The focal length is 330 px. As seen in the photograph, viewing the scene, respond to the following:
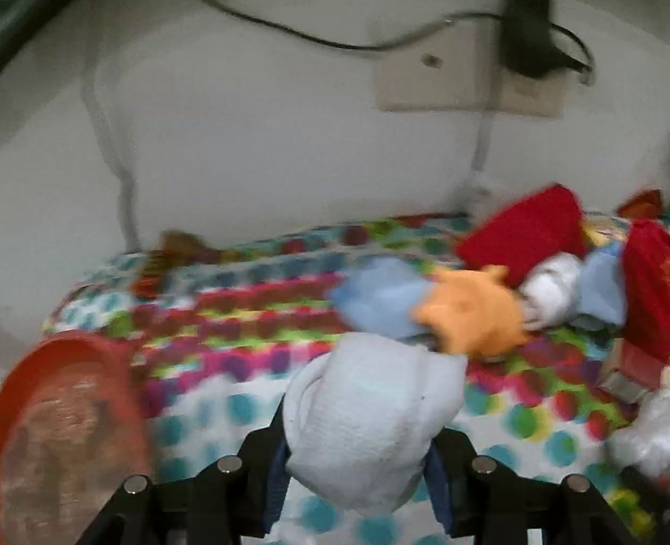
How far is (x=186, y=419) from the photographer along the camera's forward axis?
201 millimetres

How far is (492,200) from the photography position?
25.9cm

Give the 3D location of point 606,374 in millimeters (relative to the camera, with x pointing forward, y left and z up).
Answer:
(157, -185, -63)

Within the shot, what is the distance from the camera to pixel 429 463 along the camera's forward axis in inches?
3.28

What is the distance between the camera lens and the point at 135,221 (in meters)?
0.315

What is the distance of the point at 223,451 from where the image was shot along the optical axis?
17.0 cm

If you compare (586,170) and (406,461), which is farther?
(586,170)

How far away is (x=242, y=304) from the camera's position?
0.274 metres

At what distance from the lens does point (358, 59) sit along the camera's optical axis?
0.217 m

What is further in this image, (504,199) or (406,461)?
(504,199)

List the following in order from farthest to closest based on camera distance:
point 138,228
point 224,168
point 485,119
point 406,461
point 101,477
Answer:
point 138,228 → point 224,168 → point 485,119 → point 101,477 → point 406,461

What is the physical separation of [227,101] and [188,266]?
0.176 metres

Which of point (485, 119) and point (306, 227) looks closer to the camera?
point (485, 119)

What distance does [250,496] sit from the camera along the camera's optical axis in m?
0.064

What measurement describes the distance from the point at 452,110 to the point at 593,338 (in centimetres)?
22.1

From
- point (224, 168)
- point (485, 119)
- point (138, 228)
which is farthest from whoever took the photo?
point (138, 228)

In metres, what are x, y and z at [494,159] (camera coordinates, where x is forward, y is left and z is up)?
(0.274, -0.150, 0.113)

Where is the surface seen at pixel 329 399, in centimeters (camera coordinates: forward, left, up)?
(8.6, 0.2, -3.5)

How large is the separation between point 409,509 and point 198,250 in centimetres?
31.8

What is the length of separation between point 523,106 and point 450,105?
70 mm

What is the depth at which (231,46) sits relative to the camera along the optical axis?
8.06 inches

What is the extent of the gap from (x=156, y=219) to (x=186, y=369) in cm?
17.7
